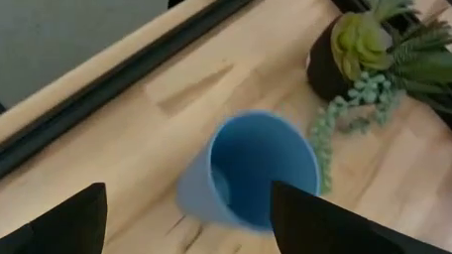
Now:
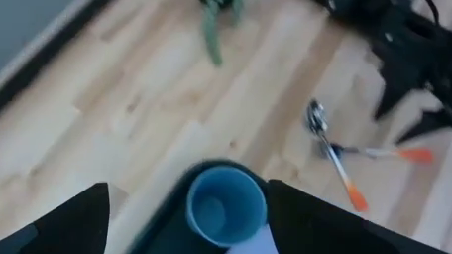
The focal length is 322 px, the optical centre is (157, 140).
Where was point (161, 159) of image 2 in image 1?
out of view
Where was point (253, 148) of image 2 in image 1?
out of view
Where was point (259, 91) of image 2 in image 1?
hidden
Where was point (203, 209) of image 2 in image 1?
out of view
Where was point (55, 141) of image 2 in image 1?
out of view
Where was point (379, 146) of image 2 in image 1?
out of view
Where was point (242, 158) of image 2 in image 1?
out of view
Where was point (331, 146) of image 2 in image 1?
out of view
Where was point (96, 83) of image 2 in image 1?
[138, 189]
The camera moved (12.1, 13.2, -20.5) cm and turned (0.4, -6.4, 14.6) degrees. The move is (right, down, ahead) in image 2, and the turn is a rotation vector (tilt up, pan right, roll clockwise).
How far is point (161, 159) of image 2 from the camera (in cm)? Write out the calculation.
Match in image 1: out of view, so can't triangulate
Depth: about 46.2 cm
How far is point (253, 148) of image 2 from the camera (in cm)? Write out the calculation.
Match in image 1: out of view, so can't triangulate
Depth: about 47.7 cm
